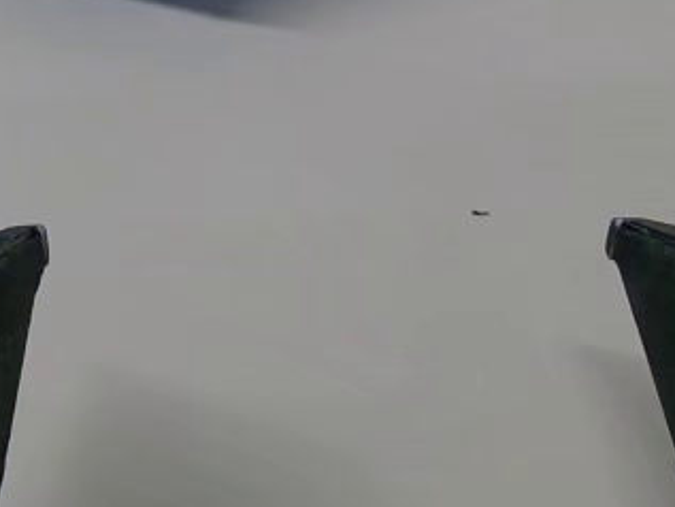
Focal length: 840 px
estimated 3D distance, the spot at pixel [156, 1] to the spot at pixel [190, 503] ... 14.8 cm.
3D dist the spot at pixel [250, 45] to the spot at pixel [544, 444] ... 12.1 cm.
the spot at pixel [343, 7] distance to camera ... 21.1 cm.
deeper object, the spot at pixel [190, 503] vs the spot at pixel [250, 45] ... The spot at pixel [250, 45].
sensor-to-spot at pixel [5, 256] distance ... 8.7 cm.
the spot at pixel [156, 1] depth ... 21.6 cm.
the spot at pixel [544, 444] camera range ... 12.0 cm.
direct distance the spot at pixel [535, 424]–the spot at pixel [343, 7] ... 12.6 cm.
